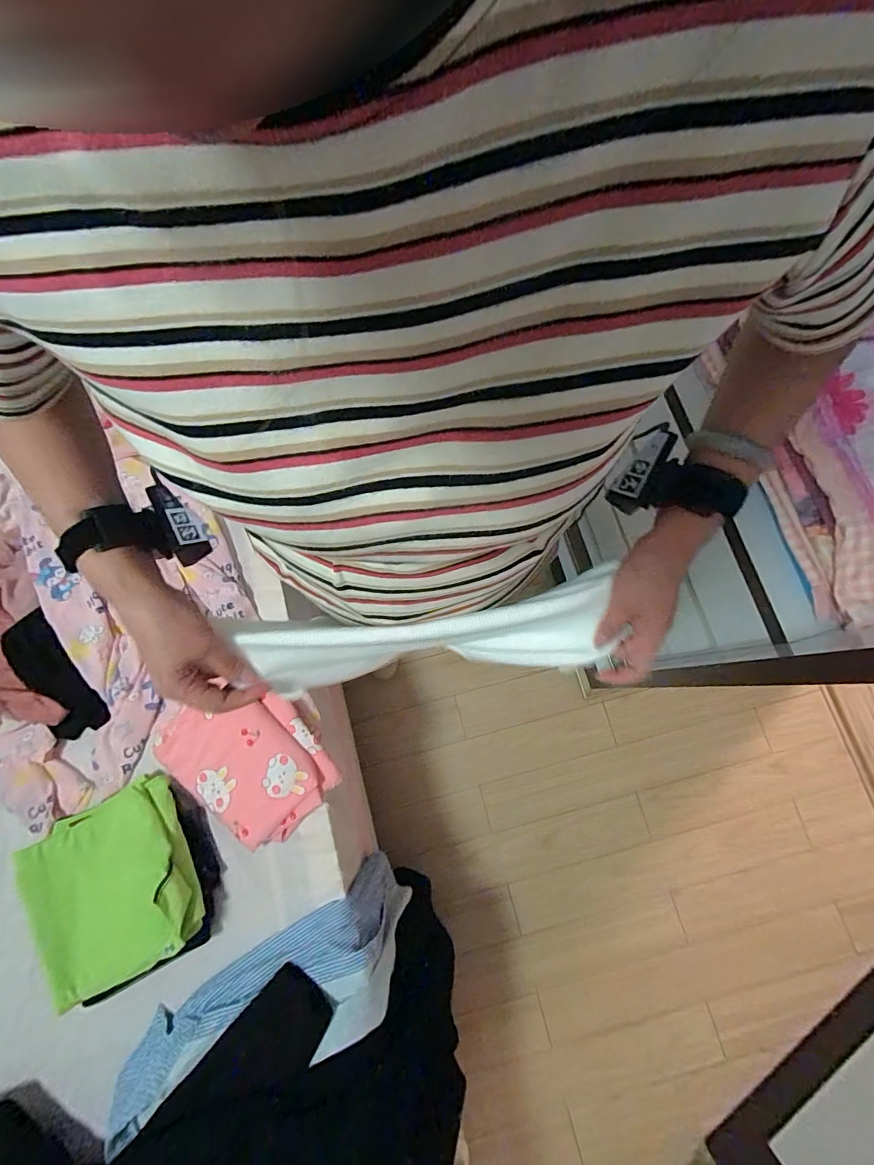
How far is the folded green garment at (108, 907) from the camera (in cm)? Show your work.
Opposite edges: (81, 812), (136, 980)
True size ≈ 25.7 cm
Size in pixels = √((136 - 81)² + (980 - 812)²) = 177 px
Focal length ≈ 470 px
Depth = focal length · true size / size in pixels = 470 · 25.7 / 177 = 68.2 cm
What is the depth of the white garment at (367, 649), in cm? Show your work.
Opposite edges: (226, 634), (616, 573)
True size ≈ 39.1 cm
Size in pixels = √((616 - 226)² + (634 - 573)²) = 395 px
Depth = focal length · true size / size in pixels = 470 · 39.1 / 395 = 46.5 cm
